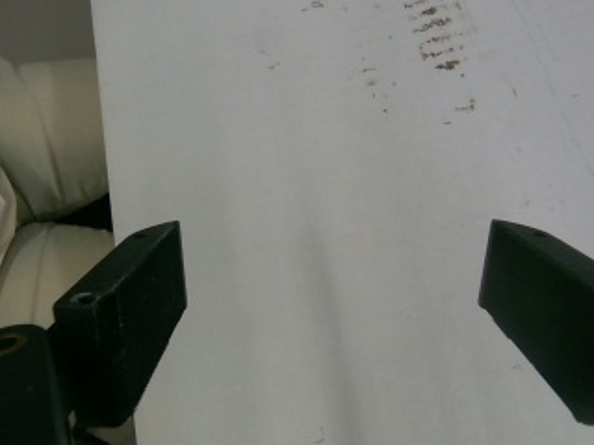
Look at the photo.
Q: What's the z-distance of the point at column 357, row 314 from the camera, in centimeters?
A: The depth is 23.2 cm.
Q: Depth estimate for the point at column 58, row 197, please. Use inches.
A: That's 17.5 in.
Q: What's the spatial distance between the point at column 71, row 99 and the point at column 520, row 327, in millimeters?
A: approx 461 mm
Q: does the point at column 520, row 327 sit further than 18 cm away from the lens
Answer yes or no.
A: No
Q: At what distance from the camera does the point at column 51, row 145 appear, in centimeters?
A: Depth: 41.7 cm.
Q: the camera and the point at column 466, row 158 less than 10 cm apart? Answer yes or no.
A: No
